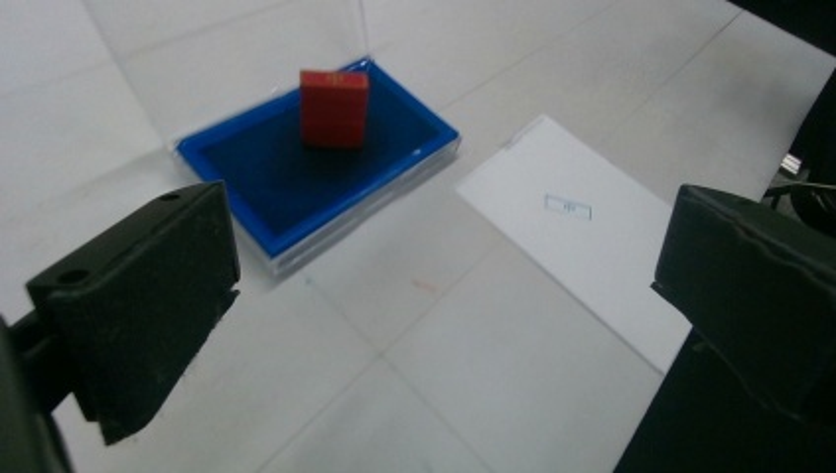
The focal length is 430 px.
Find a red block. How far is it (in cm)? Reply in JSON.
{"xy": [334, 109], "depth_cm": 21.2}
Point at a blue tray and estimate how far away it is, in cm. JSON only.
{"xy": [245, 168], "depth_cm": 21.7}
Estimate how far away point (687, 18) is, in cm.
43.4
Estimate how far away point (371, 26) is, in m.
0.33
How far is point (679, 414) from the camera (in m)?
0.21
